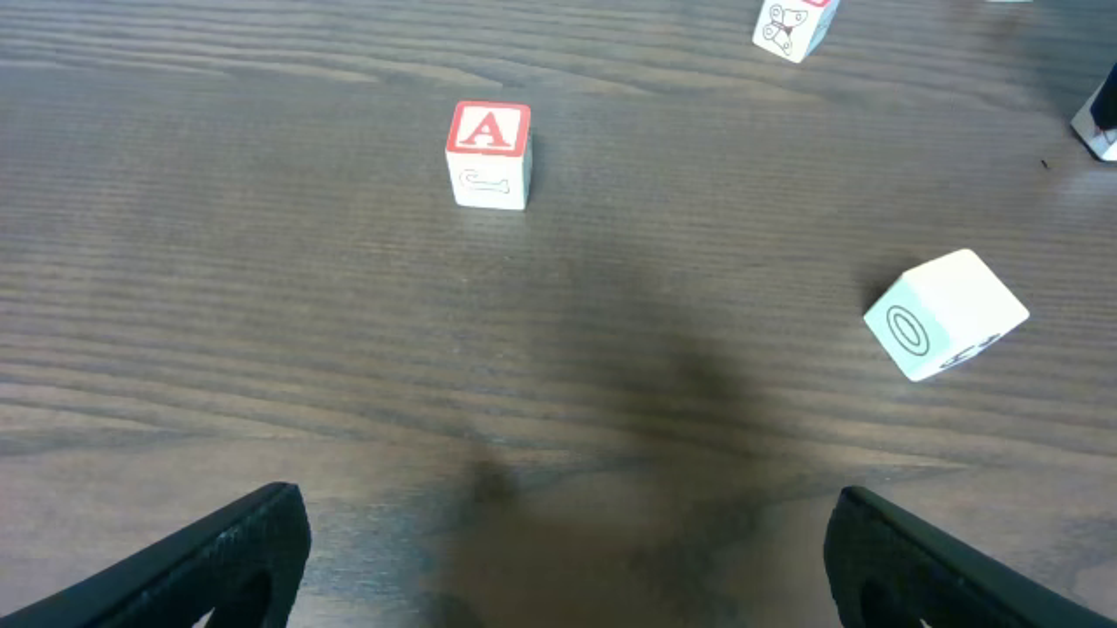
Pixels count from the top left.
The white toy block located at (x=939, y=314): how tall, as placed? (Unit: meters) 0.031
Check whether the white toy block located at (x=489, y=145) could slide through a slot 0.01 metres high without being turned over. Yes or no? No
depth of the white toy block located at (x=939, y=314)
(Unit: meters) 0.182
